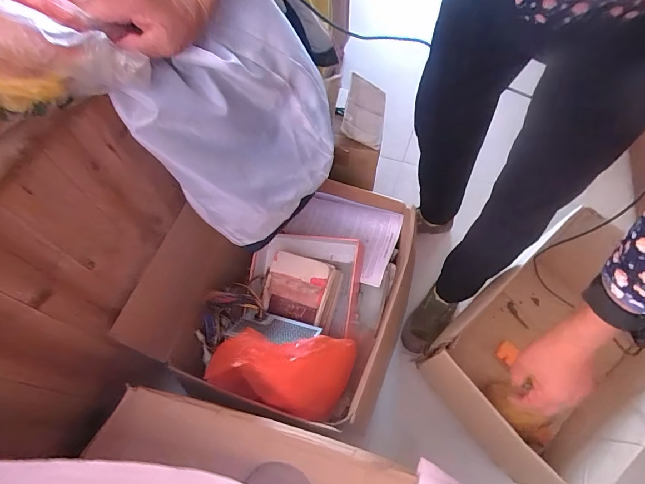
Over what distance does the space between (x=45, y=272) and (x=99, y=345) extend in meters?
0.159

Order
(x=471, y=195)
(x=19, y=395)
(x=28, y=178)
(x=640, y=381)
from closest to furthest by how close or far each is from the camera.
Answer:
(x=28, y=178) < (x=19, y=395) < (x=640, y=381) < (x=471, y=195)

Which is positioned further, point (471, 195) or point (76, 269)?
point (471, 195)

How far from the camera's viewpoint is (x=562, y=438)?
76.2cm

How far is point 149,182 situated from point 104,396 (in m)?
0.318

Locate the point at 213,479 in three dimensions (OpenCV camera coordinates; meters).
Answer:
(-0.122, 0.271, 0.440)

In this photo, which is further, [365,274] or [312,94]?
[365,274]

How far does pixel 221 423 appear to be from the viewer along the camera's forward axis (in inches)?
19.60

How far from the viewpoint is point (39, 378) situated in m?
0.479

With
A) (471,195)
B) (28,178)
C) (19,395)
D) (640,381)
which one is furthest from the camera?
(471,195)

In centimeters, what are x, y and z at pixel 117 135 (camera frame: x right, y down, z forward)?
(-24.2, -12.8, 46.9)

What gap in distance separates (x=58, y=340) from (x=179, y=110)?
1.005ft

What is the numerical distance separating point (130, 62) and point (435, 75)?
0.532 meters

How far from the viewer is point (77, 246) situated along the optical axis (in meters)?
0.455

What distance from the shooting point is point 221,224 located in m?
0.570

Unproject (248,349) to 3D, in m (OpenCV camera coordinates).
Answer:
(-0.102, 0.152, 0.541)

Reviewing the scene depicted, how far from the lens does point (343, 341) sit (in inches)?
26.33

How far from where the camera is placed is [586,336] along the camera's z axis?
38.7cm

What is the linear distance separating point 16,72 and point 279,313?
55.7 cm

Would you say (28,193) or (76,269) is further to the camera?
(76,269)

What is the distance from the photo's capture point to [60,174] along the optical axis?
0.412m

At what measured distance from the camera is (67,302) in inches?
18.25

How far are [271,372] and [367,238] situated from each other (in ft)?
1.399
